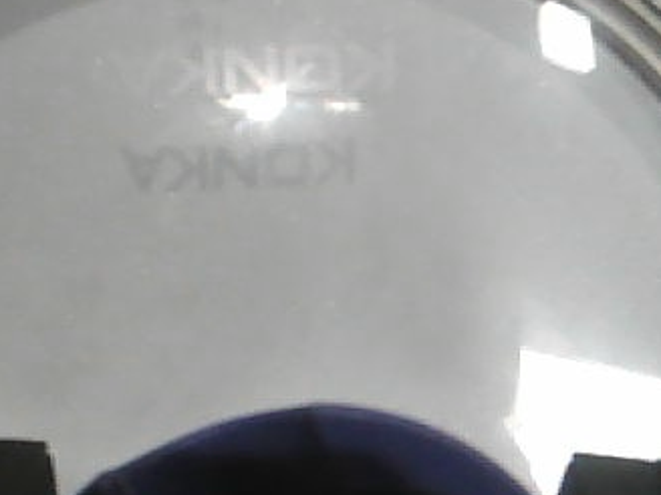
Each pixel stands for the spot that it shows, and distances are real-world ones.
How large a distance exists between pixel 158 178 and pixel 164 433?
0.134ft

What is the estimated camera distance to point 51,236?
15.0cm

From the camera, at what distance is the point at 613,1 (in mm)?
151

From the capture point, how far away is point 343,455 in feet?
0.291

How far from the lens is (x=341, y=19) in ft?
0.487

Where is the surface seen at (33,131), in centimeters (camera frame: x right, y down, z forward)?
(-4.4, -1.7, 14.7)

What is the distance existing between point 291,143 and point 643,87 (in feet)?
0.180

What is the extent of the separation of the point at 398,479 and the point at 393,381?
0.230ft

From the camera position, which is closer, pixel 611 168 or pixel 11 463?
pixel 11 463

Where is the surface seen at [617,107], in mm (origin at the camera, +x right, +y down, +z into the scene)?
(44, -22, 155)

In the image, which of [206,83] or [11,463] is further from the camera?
[206,83]

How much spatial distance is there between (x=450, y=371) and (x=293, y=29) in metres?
0.059

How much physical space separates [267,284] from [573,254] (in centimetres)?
4.9

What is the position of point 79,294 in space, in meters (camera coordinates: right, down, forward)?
(-0.039, 0.007, 0.152)

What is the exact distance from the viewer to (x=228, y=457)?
8.9 centimetres

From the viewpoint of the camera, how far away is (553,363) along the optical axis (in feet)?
0.531

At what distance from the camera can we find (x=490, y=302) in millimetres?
159

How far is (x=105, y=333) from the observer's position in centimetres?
15.3

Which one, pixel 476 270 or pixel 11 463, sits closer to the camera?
pixel 11 463

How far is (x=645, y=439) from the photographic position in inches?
6.52

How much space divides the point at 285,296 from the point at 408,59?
0.135ft
